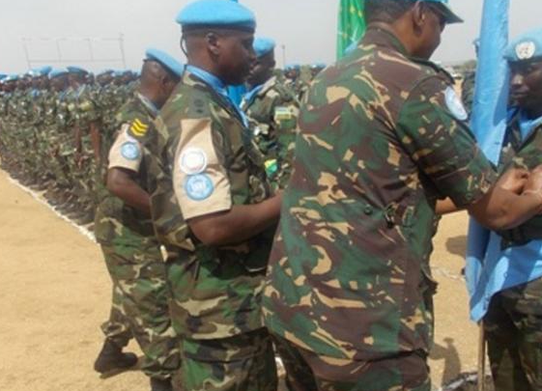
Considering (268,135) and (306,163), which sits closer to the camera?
(306,163)

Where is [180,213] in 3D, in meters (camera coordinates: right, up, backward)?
(-0.36, -0.07, -2.26)

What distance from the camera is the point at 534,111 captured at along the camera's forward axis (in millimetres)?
2496

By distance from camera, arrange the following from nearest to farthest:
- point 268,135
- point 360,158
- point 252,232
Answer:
point 360,158 → point 252,232 → point 268,135

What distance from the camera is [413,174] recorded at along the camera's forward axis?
1647 millimetres

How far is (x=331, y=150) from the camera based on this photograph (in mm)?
1656

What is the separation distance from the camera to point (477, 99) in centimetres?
247

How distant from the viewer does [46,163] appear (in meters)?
10.7

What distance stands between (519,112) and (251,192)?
4.15 ft

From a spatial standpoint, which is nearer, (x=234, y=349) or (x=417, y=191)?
(x=417, y=191)

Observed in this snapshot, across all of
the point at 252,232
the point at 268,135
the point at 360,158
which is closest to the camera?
the point at 360,158

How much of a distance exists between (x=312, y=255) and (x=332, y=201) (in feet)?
0.58

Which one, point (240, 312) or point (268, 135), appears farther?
point (268, 135)

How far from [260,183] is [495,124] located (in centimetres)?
102

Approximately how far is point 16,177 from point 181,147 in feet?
42.2

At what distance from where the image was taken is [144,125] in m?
3.42

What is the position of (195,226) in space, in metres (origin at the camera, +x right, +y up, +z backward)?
(-0.28, -0.11, -2.11)

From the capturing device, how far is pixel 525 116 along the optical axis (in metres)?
2.54

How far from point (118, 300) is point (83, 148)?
4958mm

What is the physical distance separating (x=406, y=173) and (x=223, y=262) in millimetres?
947

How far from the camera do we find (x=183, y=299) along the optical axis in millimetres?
2372

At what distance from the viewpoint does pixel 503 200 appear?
6.02 ft

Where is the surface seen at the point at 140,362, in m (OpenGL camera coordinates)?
(-1.03, -1.32, -4.53)
